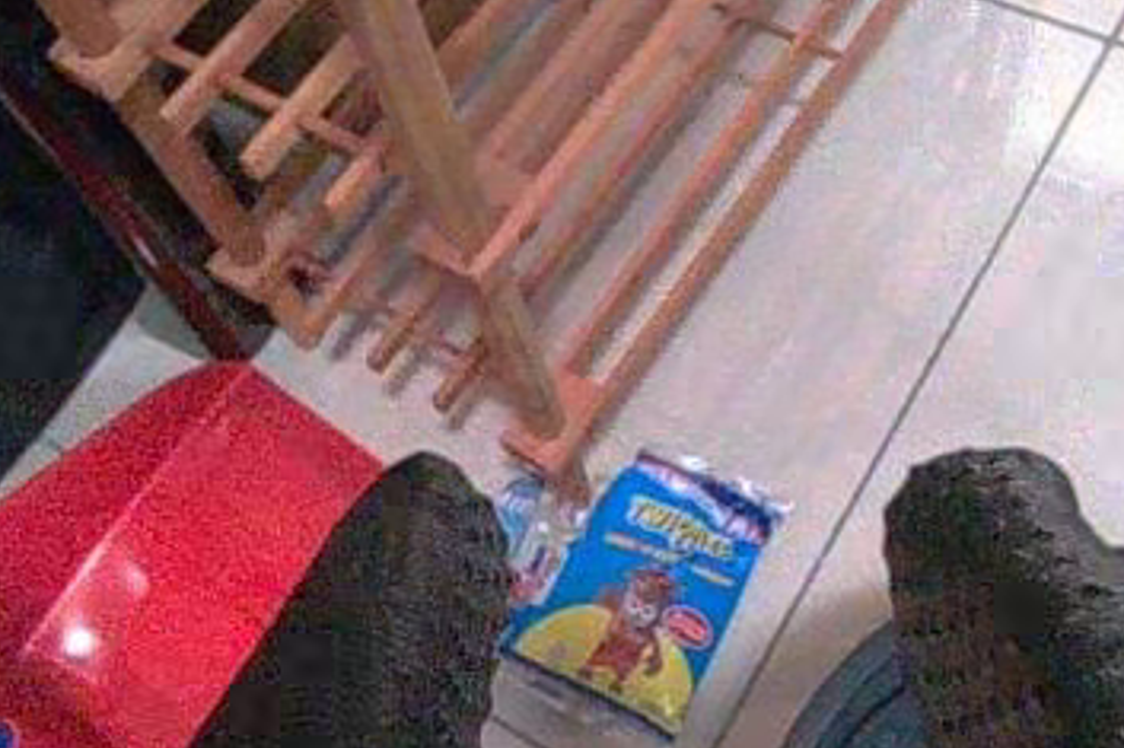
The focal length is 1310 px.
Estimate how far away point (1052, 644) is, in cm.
7.5
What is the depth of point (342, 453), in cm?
78.4
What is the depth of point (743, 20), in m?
0.774
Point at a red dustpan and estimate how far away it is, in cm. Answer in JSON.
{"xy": [93, 612], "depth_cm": 77.1}
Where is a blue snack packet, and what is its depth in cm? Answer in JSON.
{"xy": [632, 619], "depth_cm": 69.6}
